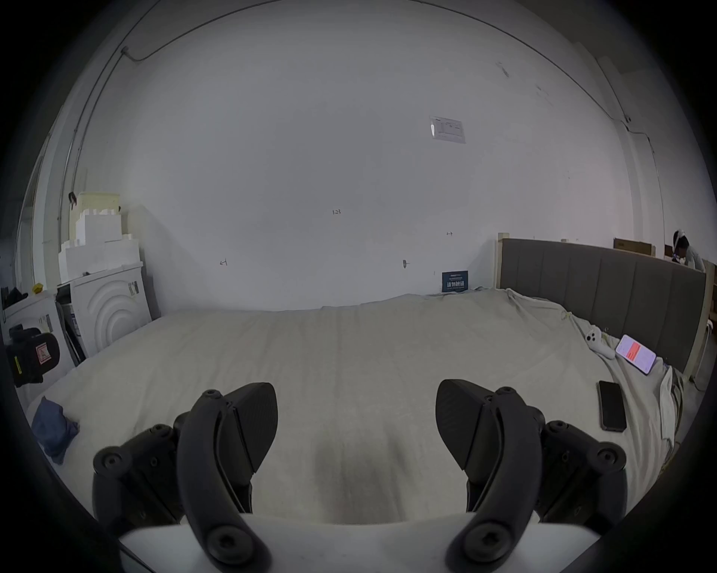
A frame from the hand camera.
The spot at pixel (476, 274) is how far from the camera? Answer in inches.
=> Around 45.3 in.
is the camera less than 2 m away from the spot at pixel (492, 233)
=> Yes.
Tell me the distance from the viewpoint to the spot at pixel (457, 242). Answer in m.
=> Around 1.099 m.
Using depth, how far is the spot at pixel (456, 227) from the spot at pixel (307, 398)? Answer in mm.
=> Around 1103 mm.
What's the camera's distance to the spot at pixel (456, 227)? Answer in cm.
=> Around 108.1 cm.
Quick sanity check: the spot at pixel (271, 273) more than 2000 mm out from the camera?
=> No.
